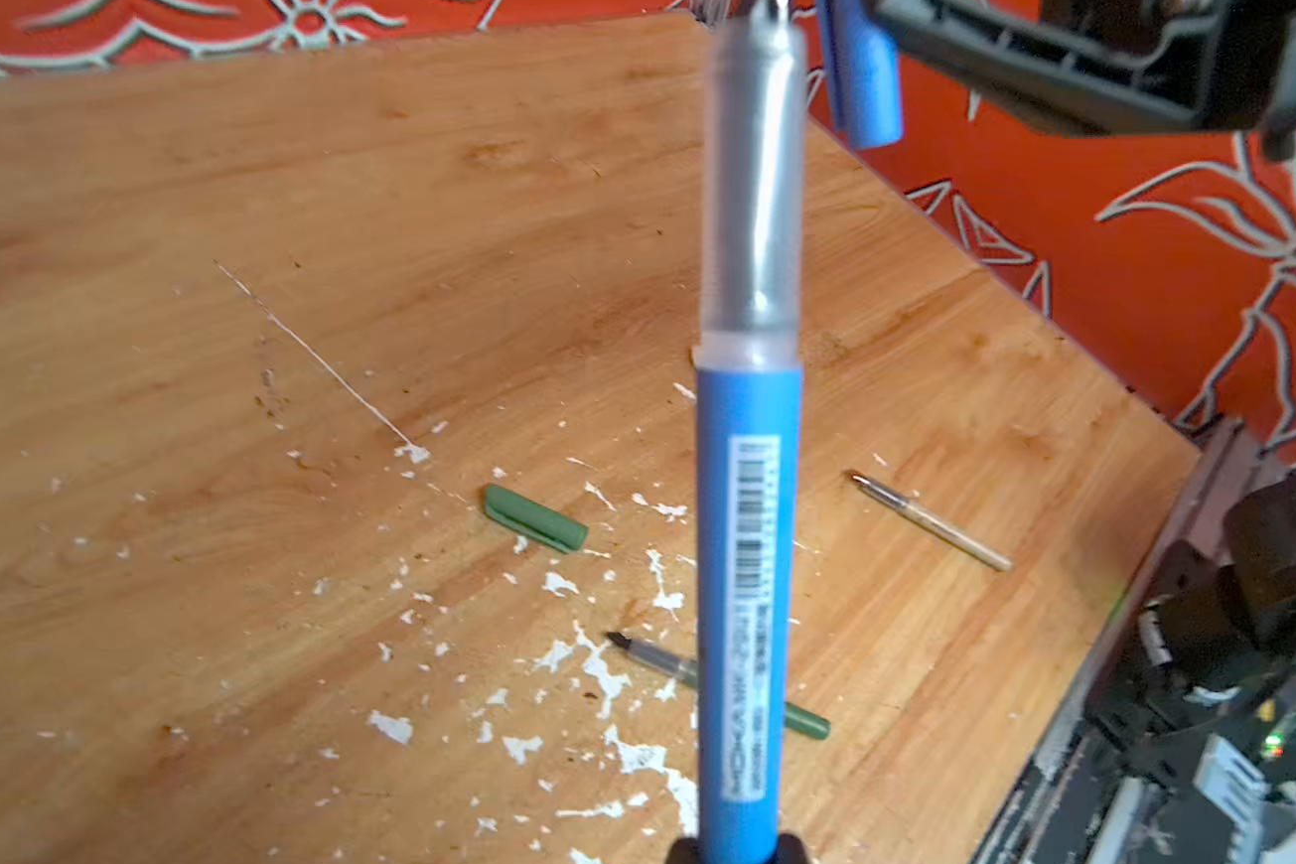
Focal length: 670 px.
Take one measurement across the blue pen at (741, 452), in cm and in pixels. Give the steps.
Physical size: about 1.1 cm
Edge pixels: (697, 452), (796, 452)
Size in pixels = 796 - 697 = 99 px
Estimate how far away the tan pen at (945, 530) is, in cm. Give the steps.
Physical size: about 12.4 cm
Edge pixels: (848, 473), (1010, 568)
Size in pixels = sqrt((1010 - 848)^2 + (568 - 473)^2) = 188 px
Depth = focal length * physical size / size in pixels = 670 * 12.4 / 188 = 44.2 cm
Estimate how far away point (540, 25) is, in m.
0.693
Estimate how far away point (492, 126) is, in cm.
55.1
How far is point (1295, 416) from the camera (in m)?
0.625
